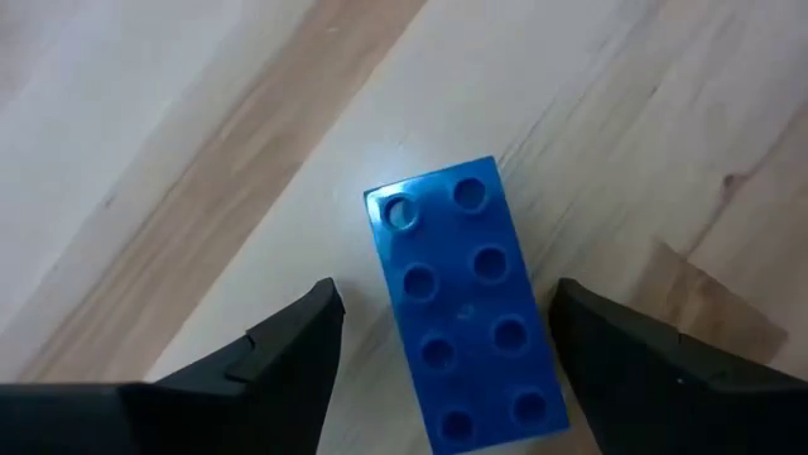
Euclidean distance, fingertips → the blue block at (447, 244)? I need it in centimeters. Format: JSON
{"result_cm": 2.9}

